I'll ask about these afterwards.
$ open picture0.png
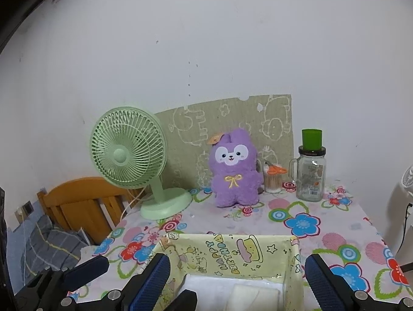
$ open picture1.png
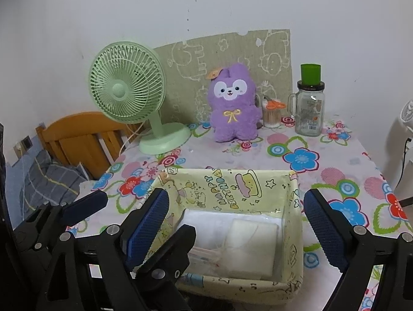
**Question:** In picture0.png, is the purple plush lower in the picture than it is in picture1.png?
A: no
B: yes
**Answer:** B

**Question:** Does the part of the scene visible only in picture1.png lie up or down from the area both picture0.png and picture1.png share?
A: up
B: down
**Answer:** B

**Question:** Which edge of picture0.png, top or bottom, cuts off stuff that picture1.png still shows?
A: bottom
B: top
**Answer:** A

